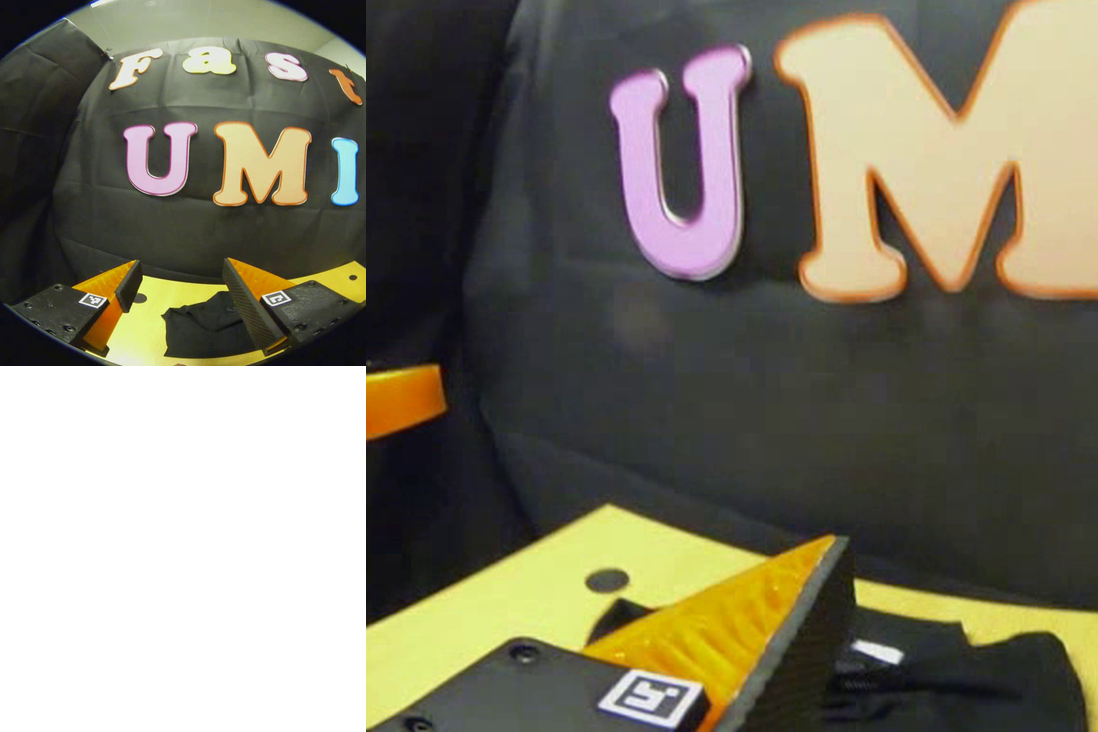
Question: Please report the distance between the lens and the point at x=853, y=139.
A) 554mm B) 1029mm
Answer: A

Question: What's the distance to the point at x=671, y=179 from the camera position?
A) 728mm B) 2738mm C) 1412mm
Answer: A

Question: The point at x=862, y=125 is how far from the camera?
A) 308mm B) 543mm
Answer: B

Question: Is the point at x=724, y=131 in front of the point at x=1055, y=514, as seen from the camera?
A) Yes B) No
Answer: B

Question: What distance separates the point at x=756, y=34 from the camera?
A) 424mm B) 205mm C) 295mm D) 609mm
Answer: D

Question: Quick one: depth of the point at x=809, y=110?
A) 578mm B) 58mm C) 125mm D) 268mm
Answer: A

